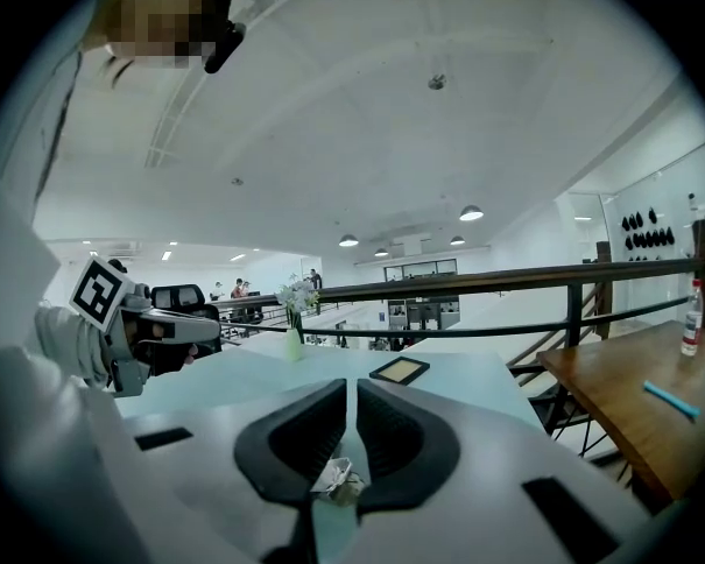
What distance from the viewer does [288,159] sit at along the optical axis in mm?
2679

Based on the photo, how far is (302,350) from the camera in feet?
2.471

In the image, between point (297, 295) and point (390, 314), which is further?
point (390, 314)

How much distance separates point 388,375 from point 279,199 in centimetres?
427.7

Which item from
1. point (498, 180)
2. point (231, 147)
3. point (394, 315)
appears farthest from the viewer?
point (394, 315)

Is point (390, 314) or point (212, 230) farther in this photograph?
point (390, 314)

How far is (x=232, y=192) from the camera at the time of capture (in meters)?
2.949

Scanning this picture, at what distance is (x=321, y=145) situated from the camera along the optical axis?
2515 mm

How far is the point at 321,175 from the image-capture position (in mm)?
3233

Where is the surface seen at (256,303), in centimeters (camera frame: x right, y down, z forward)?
(-70.8, 15.4, 120.3)

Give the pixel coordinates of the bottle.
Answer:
[692,317]

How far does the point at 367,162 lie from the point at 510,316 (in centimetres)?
339.2

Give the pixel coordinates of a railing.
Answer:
(506, 282)

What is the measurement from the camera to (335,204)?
4310 millimetres

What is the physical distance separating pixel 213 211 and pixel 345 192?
281.9 centimetres

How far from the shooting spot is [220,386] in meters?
0.429

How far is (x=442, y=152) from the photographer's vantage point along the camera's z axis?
2.758 m

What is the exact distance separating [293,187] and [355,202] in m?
1.637

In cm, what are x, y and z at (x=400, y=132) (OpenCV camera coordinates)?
(78.2, -249.0, 238.8)
